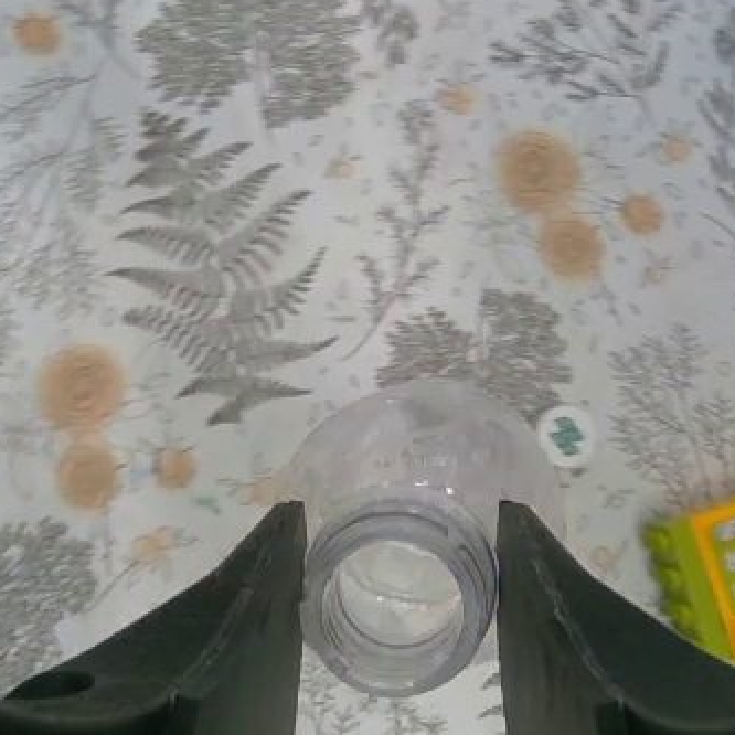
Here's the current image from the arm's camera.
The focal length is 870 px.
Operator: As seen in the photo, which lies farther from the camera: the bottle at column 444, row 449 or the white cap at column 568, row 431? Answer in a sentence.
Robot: Of the two, the bottle at column 444, row 449 and the white cap at column 568, row 431, the farther is the white cap.
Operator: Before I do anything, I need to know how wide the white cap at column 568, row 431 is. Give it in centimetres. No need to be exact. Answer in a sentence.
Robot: The breadth of the white cap at column 568, row 431 is about 3 cm.
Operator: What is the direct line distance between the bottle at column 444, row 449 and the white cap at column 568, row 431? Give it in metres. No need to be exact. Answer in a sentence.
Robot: The Euclidean distance from the bottle at column 444, row 449 to the white cap at column 568, row 431 measures 0.23 m.
